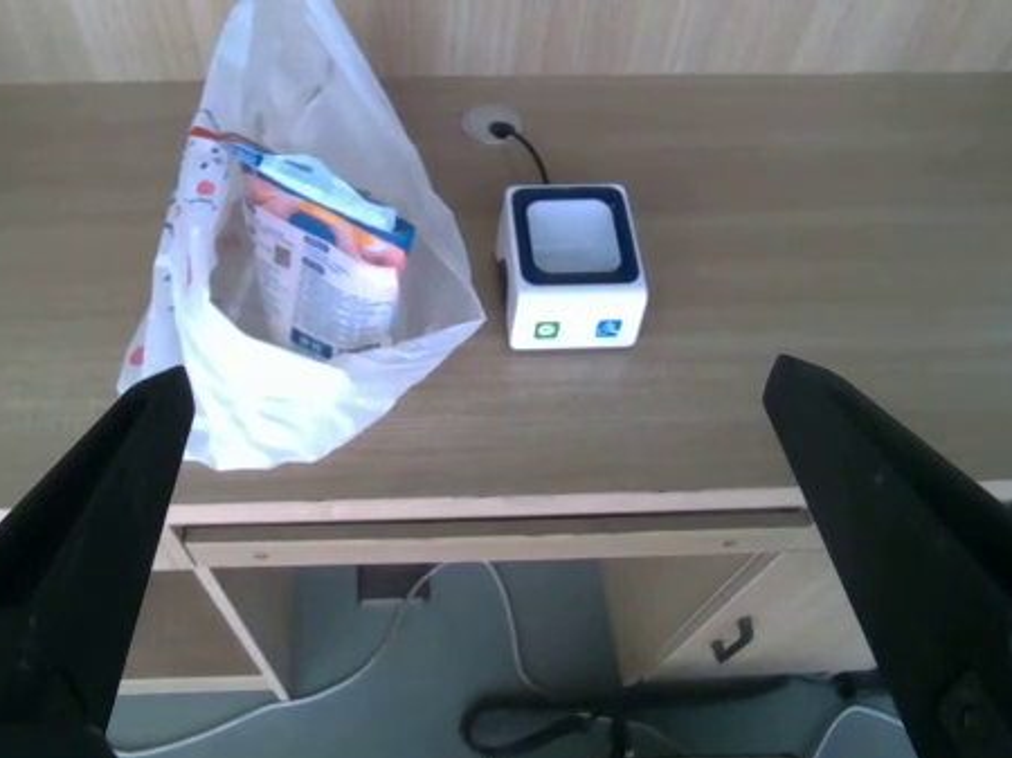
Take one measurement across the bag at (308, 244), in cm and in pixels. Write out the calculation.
True size ≈ 20.3 cm
Opposite edges: (170, 205), (473, 292)
Size in pixels = √((473 − 170)² + (292 − 205)²) = 315 px
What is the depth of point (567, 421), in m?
0.526
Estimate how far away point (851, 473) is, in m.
0.103
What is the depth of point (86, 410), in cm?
52.9
